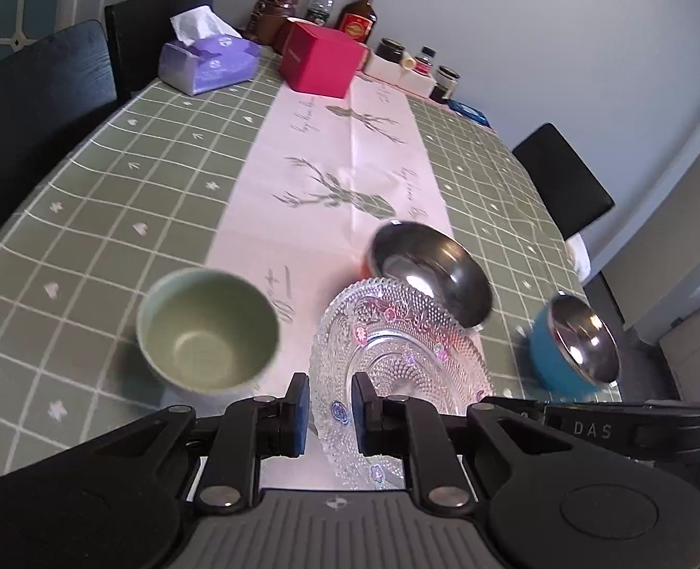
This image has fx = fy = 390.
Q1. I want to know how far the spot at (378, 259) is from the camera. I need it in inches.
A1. 13.6

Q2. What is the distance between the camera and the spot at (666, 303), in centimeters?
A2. 194.2

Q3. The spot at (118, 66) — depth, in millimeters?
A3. 482

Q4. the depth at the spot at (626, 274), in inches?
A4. 91.8

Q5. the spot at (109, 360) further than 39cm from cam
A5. Nope

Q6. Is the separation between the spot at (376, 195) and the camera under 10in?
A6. Nope

